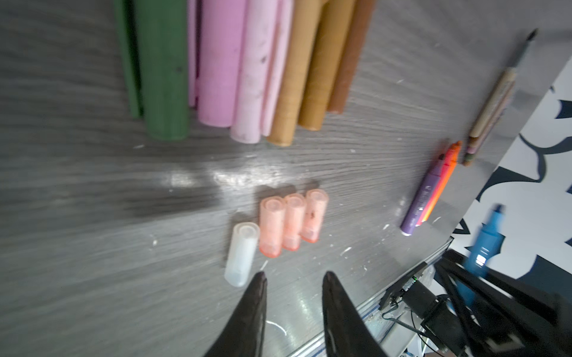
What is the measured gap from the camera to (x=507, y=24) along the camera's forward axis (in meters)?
0.19

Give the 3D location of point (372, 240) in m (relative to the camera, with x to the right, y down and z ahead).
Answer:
(0.112, 0.075, 0.259)

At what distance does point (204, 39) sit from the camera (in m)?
0.06

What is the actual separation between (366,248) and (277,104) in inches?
9.23

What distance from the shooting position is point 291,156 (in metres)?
0.12

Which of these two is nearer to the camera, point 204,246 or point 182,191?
point 182,191

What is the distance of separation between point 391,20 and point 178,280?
0.18 m

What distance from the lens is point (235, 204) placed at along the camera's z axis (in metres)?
0.11

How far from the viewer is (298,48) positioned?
78 millimetres

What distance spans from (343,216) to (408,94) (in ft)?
0.36

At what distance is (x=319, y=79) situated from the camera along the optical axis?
9.1 cm

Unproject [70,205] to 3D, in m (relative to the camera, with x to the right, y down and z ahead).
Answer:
(-0.077, 0.009, 0.074)

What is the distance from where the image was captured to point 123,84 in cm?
6.6

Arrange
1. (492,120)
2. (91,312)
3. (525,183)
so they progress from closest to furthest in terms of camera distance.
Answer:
(91,312) → (492,120) → (525,183)

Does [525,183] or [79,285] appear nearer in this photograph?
[79,285]

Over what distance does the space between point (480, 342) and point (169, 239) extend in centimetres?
26.8

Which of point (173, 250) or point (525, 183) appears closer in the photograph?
point (173, 250)

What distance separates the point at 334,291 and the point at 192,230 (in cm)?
7.5

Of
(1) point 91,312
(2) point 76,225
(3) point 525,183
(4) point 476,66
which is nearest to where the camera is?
(2) point 76,225

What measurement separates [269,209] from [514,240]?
2.635 ft

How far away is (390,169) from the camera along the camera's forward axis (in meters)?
0.20

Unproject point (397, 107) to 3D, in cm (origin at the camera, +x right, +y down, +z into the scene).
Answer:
(8.8, -5.2, 15.3)

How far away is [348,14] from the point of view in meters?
0.08
